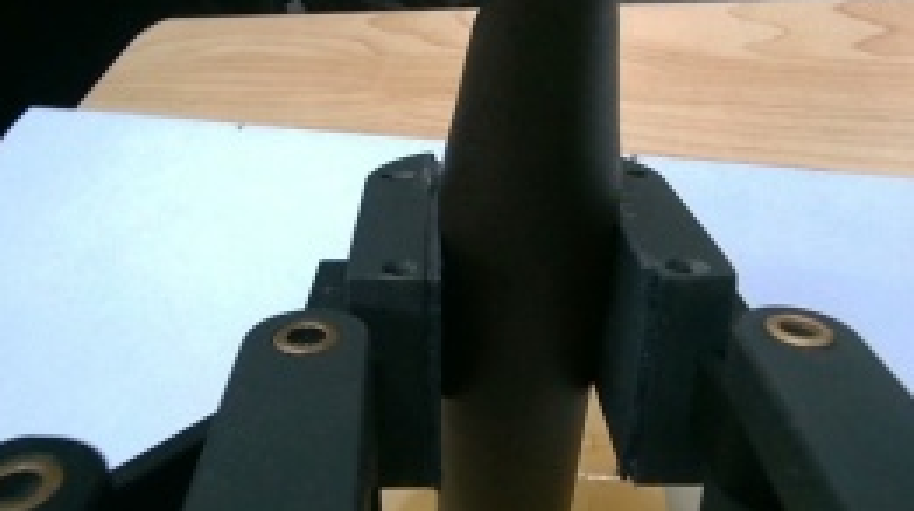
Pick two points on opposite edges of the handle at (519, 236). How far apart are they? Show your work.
Physical span ≈ 2.0 cm
Endpoints: (443, 233), (615, 241)
Span in pixels = sqrt((615 - 443)^2 + (241 - 233)^2) = 172 px
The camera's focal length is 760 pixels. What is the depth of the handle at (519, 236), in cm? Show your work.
Depth = focal length * physical span / span in pixels = 760 * 2.0 / 172 = 8.8 cm
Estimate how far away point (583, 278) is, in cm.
9.0
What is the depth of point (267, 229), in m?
0.316
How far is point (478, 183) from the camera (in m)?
0.086
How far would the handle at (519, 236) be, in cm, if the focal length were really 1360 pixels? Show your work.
Depth = focal length * physical span / span in pixels = 1360 * 2.0 / 172 = 15.8 cm
